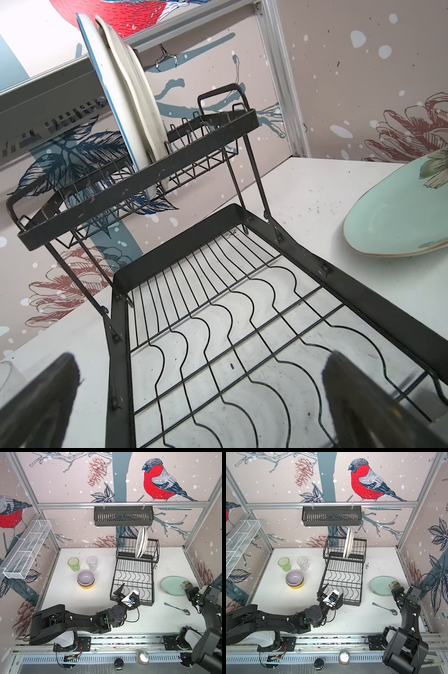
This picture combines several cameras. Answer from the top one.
The forward distance from the fingertips along the gripper's pointing direction to the pale green plate at (x=423, y=209) is 235 mm.
To bring the tool in line with the pale green plate at (x=423, y=209), nudge it right.
